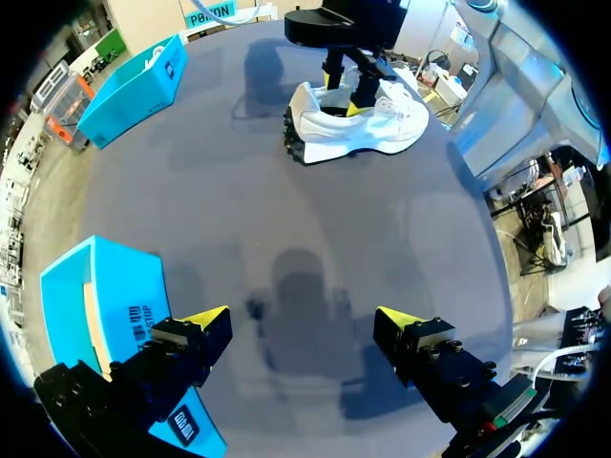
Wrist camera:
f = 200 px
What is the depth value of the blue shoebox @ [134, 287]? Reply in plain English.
The blue shoebox @ [134, 287] is at a depth of 18.3 centimeters.

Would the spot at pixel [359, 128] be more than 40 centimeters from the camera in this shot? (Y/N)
N

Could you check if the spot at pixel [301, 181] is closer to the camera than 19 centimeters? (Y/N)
N

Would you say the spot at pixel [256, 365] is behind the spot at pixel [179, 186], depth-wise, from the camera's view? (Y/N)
N

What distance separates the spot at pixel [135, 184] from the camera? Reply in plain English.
From the viewpoint of this photo, the spot at pixel [135, 184] is 30.3 centimeters away.

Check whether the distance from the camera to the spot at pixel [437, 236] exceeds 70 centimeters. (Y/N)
N

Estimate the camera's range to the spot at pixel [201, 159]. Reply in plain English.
The depth of the spot at pixel [201, 159] is 31.4 centimeters.

